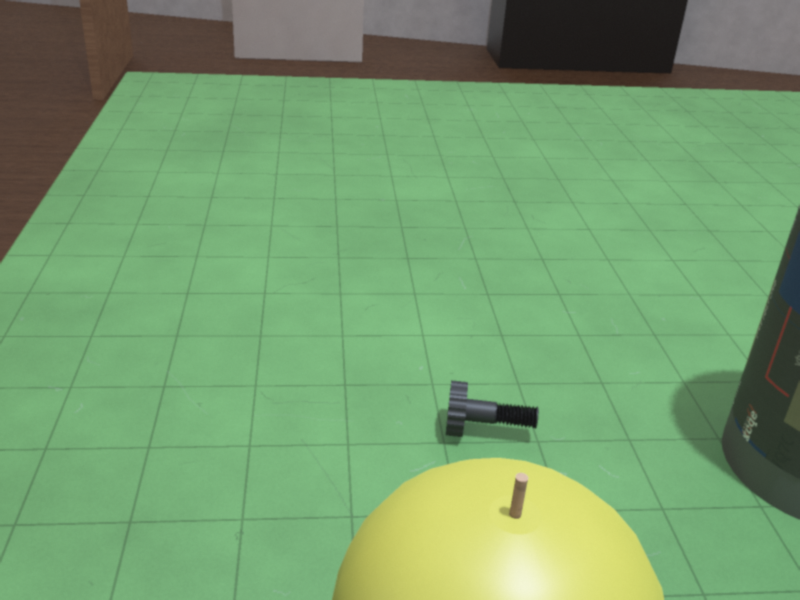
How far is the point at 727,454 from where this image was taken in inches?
11.30

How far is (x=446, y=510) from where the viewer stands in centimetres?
17.0

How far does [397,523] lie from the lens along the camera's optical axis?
0.172 meters

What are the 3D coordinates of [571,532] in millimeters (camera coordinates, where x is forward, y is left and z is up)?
(166, -34, -46)

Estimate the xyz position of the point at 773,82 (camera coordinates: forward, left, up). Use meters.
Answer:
(3.272, -1.473, 0.858)

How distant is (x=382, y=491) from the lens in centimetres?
26.6

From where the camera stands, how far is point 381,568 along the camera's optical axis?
6.55 inches

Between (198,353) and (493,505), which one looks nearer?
(493,505)

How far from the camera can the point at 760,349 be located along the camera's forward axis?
0.266m

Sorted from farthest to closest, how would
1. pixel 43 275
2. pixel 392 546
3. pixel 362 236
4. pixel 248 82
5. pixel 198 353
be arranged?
pixel 248 82 > pixel 362 236 > pixel 43 275 > pixel 198 353 > pixel 392 546

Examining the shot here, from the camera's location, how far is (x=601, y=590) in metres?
0.159

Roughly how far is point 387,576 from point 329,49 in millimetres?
3158

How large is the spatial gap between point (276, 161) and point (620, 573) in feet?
1.231

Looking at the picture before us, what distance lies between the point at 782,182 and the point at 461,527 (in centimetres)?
42.7

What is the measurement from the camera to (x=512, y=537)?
162 millimetres

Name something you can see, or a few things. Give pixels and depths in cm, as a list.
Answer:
- bolt (484, 411): 28.4 cm

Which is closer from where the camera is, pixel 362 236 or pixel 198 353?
pixel 198 353

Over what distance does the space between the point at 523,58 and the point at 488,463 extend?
10.519 feet
